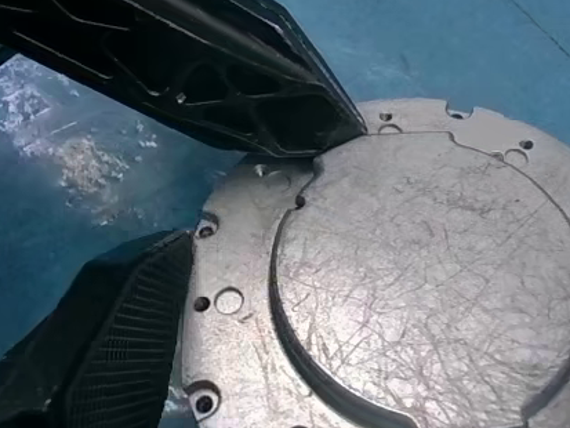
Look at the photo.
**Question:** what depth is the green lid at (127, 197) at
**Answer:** I don't see the green lid anywhere in the frame.

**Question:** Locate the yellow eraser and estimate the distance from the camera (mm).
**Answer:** I can't spot any yellow eraser.

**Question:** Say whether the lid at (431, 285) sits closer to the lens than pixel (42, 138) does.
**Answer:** yes

